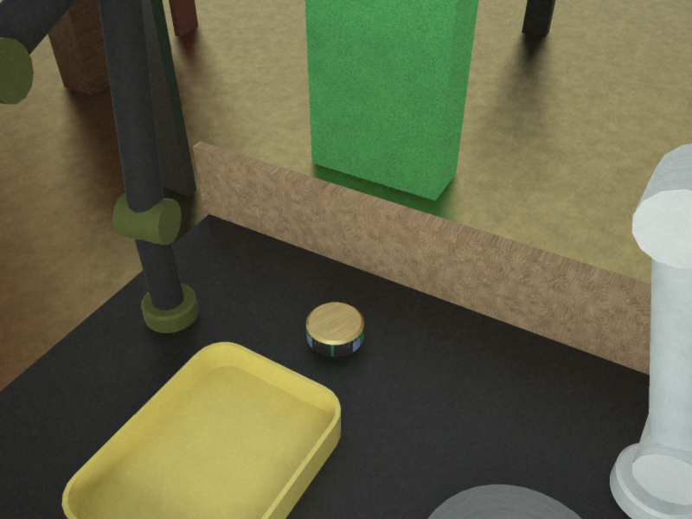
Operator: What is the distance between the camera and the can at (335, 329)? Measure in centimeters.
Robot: 93.5
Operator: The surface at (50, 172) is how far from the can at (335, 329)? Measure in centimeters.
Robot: 186.3
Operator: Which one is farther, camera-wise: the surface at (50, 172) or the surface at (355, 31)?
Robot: surface at (50, 172)
